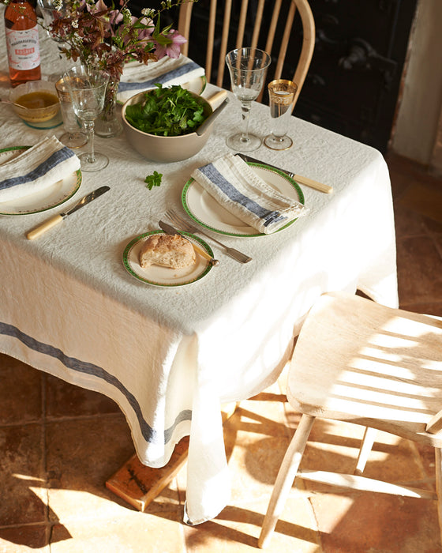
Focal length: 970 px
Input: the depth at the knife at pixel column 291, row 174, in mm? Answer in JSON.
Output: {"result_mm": 1903}
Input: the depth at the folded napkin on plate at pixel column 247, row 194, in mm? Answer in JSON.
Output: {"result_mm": 1840}
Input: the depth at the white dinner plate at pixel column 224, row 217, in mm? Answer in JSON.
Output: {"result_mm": 1818}
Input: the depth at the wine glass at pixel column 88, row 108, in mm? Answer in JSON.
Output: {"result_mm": 1825}
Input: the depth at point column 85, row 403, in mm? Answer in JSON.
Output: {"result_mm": 2312}
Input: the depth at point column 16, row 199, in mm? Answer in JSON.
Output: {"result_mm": 1810}
